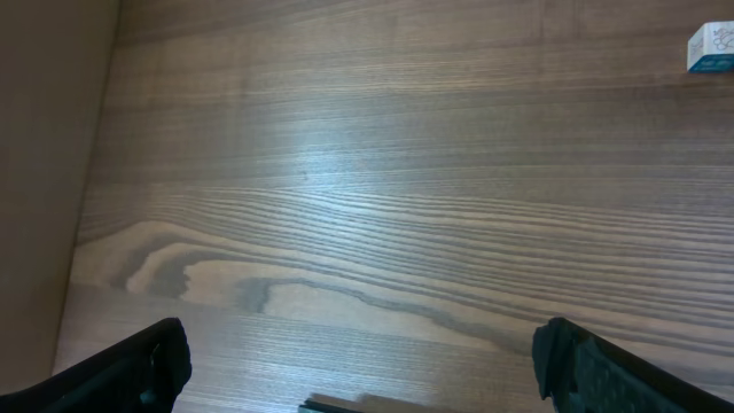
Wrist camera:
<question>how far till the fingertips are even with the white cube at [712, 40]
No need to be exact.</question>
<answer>0.28 m</answer>
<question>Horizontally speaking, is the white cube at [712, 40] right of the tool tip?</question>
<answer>yes</answer>
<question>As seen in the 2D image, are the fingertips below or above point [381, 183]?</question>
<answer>below</answer>
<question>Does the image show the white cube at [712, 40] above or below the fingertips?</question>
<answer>above</answer>
